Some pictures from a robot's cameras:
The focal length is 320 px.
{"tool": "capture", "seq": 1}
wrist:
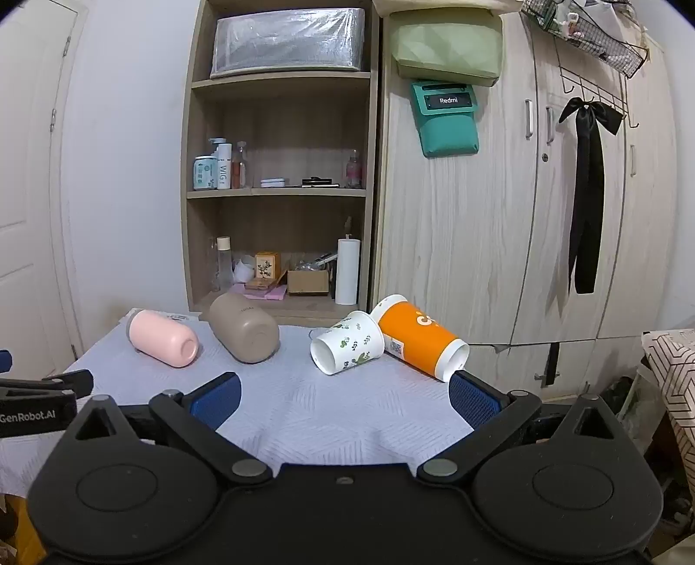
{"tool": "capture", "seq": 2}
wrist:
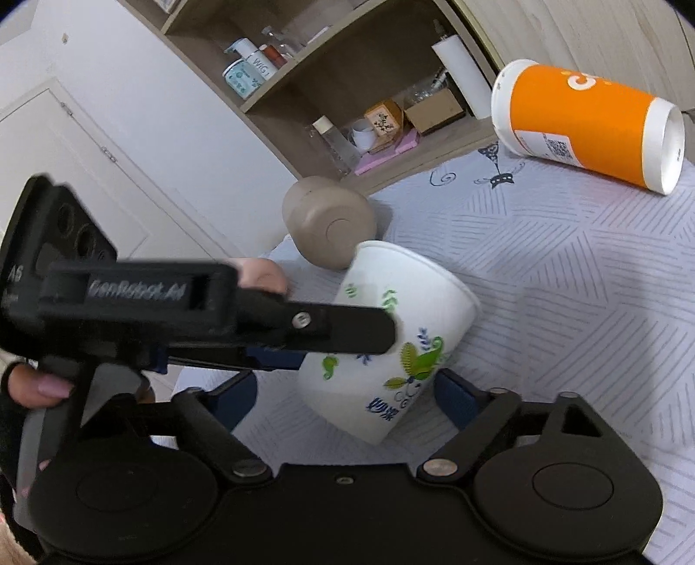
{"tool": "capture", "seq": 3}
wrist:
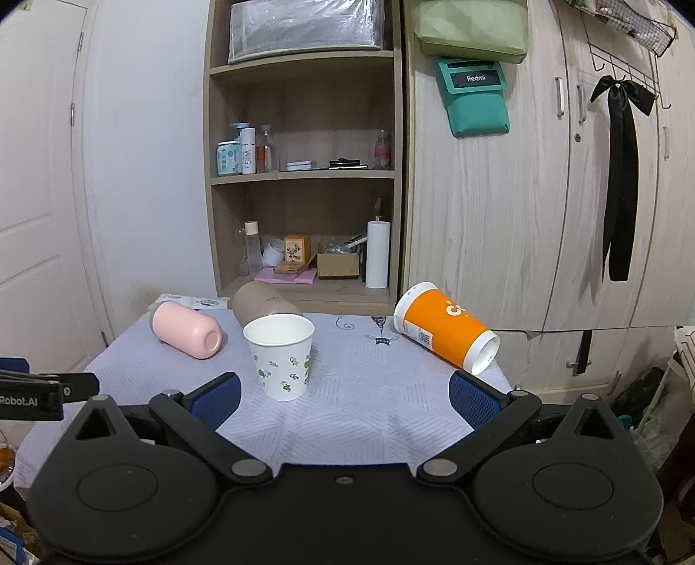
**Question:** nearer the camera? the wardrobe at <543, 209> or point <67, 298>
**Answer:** The wardrobe at <543, 209>.

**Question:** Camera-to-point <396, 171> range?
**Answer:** 27.6 inches.

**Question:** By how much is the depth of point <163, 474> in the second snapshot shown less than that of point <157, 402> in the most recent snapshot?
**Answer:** 1.1 inches.

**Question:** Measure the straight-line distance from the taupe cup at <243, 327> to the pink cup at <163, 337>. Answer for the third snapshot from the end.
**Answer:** 4.6 inches.

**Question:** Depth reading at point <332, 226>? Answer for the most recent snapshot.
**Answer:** 41.2 inches.

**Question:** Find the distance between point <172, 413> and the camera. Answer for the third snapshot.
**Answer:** 2.9 inches.

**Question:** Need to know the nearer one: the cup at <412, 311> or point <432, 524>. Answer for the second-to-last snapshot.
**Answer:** Point <432, 524>.

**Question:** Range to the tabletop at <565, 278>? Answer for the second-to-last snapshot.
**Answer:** 5.7 inches.

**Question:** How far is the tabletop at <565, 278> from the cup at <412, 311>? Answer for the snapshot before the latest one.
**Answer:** 3.7 inches.

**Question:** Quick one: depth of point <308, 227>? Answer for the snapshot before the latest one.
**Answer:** 10.3 inches.

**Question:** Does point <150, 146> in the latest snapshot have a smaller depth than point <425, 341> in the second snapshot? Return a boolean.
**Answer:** False

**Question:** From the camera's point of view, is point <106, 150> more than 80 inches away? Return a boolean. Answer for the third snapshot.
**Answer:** False

